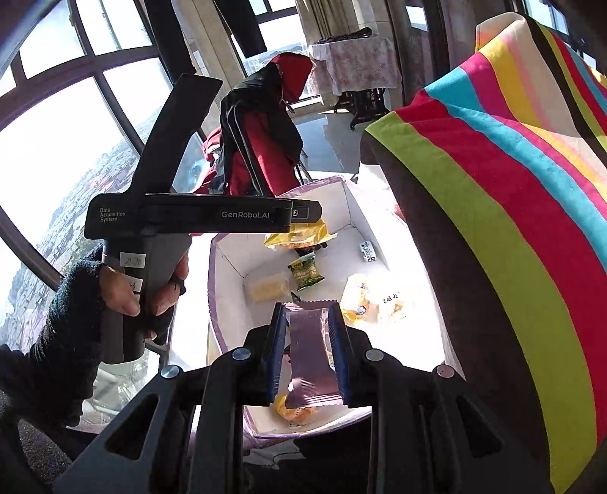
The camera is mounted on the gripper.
Which sits in front relative to the camera, the pink wrapper at <309, 350> or the white box at <224, 266>?
A) the white box B) the pink wrapper
Answer:
B)
For point <360, 121> and point <430, 117>, which is farther from the camera?
A) point <430, 117> B) point <360, 121>
Answer:
B)
Is the camera more than 20 centimeters away from point <474, 172>?
A) Yes B) No
Answer:
B)
how far apart the white box at <224, 266> and the pink wrapper at <309, 350>
A) 20.6 centimeters B) 30.5 centimeters
Answer:
B)
Straight-line distance, point <214, 311> to point <474, 172>?
A) 63.4 centimeters B) 31.1 centimeters
Answer:
B)
Give the depth of point <337, 276> relative to the camera.
A) 38.3 centimeters B) 26.9 centimeters
Answer:
A)
Depth of point <438, 272> from the viewer?
A) 7.2 centimeters B) 12.3 centimeters
Answer:
B)
